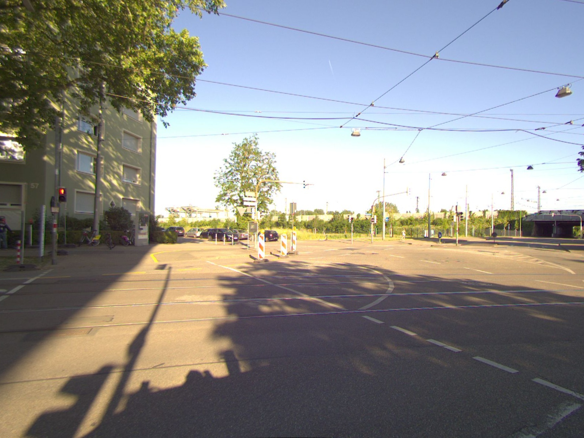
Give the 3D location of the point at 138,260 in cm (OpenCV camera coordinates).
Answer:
(-661, 170, 1547)

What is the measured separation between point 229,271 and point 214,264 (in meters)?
2.56

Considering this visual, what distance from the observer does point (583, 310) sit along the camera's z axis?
6885 millimetres

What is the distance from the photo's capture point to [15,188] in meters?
23.3

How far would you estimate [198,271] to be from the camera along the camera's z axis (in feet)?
37.8

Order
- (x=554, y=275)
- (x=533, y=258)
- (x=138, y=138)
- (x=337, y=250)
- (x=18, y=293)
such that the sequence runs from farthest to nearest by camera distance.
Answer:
(x=138, y=138), (x=337, y=250), (x=533, y=258), (x=554, y=275), (x=18, y=293)

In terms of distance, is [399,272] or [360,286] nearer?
[360,286]

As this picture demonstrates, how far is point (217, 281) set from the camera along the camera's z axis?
961 cm

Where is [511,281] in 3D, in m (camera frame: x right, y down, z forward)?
(6.23, 1.71, 10.11)

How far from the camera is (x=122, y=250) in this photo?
19.3 m

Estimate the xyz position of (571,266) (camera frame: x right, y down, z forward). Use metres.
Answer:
(11.25, 1.85, 14.37)

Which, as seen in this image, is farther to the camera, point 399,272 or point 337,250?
point 337,250

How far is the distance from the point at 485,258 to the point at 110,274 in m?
15.8

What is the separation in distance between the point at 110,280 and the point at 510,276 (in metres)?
12.1

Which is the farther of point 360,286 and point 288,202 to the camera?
point 288,202

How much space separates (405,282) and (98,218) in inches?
901

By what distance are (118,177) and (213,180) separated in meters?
28.6

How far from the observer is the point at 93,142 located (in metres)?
28.5

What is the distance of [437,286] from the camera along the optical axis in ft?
30.5

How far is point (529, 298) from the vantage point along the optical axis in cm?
785

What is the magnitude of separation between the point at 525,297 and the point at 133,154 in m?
33.5

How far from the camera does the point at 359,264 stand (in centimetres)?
1376

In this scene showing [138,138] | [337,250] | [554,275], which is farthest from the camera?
[138,138]
